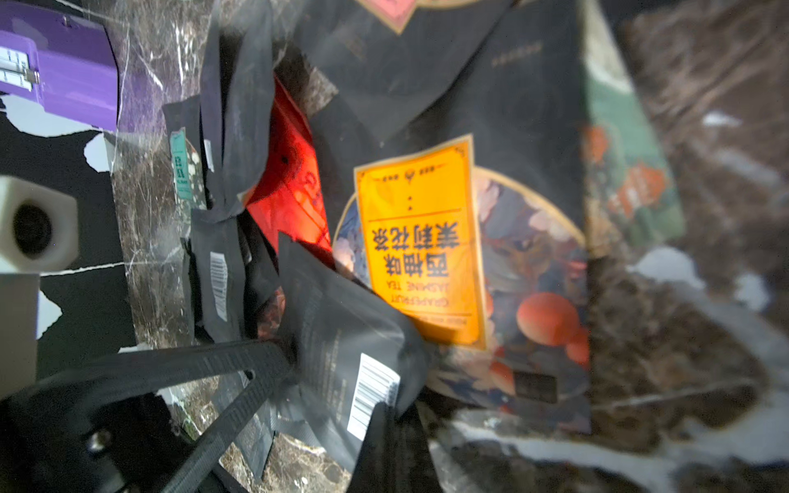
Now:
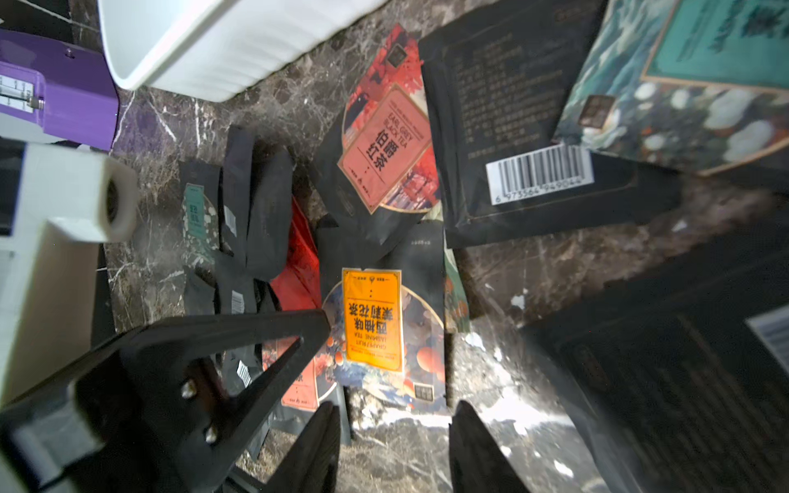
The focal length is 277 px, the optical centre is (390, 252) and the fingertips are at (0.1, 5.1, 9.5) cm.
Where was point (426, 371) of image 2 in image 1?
[541, 345]
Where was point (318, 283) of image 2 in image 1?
[323, 207]
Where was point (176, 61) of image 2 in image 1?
out of view
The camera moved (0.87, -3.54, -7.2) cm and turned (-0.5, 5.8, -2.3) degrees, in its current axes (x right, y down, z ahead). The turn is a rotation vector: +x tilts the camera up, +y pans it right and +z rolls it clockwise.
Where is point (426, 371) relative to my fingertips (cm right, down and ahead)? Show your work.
In image 1: (541, 345)
Lens distortion: small
With the camera's turn undone = (541, 345) rotated by (0.5, -5.8, 2.3) degrees = (503, 343)
Parallax in x = 503 - 426 = 77 px
Pixels from centre = 503 - 390 = 113 px
Depth = (focal length * move right - pixels from centre * move ahead) / parallax = (277 * 0.87 - 113 * (-7.2)) / 77 = (240.99 - (-813.6)) / 77 = 1054.59 / 77 = 13.7 cm
Right of the camera ~ 1.8 cm
Down from the camera ~ 5.6 cm
From the fingertips = (right, down, depth) - fingertips = (1.8, 5.6, 13.7) - (0.1, 5.1, 9.5) = (1.7, 0.5, 4.2) cm
Between the fingers? no
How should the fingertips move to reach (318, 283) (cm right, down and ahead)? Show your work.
In image 1: (323, 207)
Lens distortion: small
With the camera's turn undone = (323, 207) rotated by (0.5, -5.8, 2.3) degrees = (294, 200)
Parallax in y = 200 - 283 = -83 px
Pixels from centre = 200 - 252 = -52 px
Depth = (focal length * move down - pixels from centre * move ahead) / parallax = (277 * (-3.54) - (-52) * (-7.2)) / (-83) = (-980.58 - 374.4) / (-83) = -1354.98 / (-83) = 16.3 cm
Right of the camera = (x - centre x) * depth / focal length = (318 - 390) * 16.3 / 277 = -4.2 cm
Down from the camera = (y - centre y) * depth / focal length = (283 - 252) * 16.3 / 277 = 1.8 cm
From the fingertips = (right, down, depth) - fingertips = (-4.2, 1.8, 16.3) - (0.1, 5.1, 9.5) = (-4.3, -3.3, 6.8) cm
Between the fingers? no
